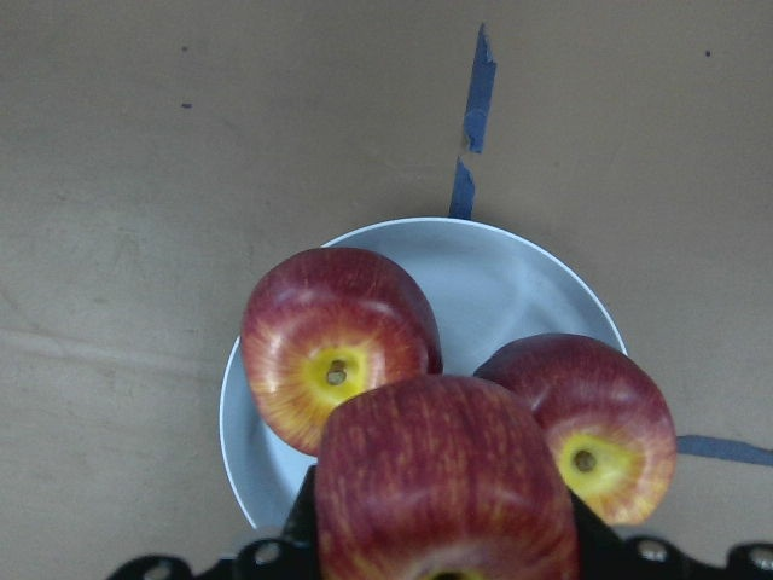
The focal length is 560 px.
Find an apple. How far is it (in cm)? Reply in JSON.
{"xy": [439, 486], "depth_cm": 10.9}
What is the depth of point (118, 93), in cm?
24.5
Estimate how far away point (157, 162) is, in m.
0.25
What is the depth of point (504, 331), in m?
0.25
